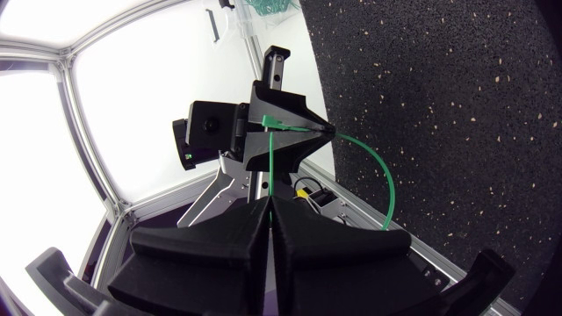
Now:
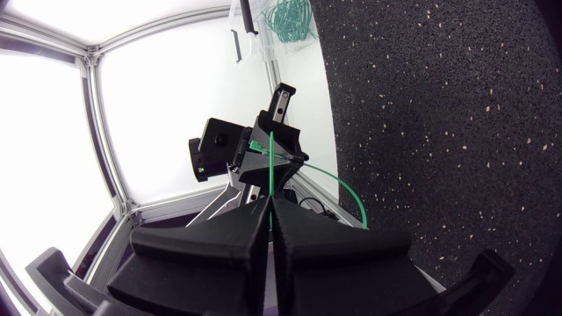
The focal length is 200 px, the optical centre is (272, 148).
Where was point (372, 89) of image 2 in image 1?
[366, 58]
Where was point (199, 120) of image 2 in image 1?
[181, 107]
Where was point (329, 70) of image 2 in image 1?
[315, 41]
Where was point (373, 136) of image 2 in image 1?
[370, 108]
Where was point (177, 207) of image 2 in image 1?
[169, 201]
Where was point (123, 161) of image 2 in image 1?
[109, 162]
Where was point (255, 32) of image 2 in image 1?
[231, 5]
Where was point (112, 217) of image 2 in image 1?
[107, 220]
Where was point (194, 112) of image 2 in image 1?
[175, 100]
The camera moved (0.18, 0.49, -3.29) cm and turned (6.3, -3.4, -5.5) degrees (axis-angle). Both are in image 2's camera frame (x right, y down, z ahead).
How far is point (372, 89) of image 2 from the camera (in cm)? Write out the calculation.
Same point in image 1: (366, 58)
Lens distortion: too large to triangulate
Depth by eye ≈ 29.9 cm
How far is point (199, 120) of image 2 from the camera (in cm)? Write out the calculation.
Same point in image 1: (181, 107)
Lens distortion: too large to triangulate
Depth by eye ≈ 73.6 cm
